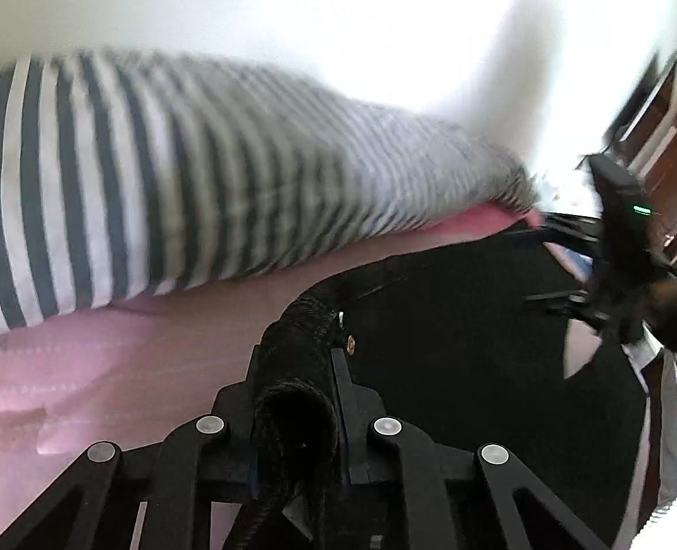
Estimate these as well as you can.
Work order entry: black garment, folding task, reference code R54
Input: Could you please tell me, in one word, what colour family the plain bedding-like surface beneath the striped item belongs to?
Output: Pink
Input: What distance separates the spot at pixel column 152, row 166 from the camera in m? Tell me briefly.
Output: That's 0.130 metres.
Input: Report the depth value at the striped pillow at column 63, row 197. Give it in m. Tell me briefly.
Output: I'd estimate 0.100 metres.
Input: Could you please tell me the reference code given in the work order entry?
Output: The code is R54.
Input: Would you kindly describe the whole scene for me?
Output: A gripper in the foreground is holding a piece of black fabric over a pink surface that looks like bedding. A grey-and-white striped cloth item lies behind it against a pale wall. On the right, another dark, blurry device with a small green light is near the far end of the fabric.
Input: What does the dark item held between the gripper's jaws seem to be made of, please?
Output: It seems to be made of black fabric.
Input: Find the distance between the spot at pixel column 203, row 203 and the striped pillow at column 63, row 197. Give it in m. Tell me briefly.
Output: Around 0.063 metres, point to point.
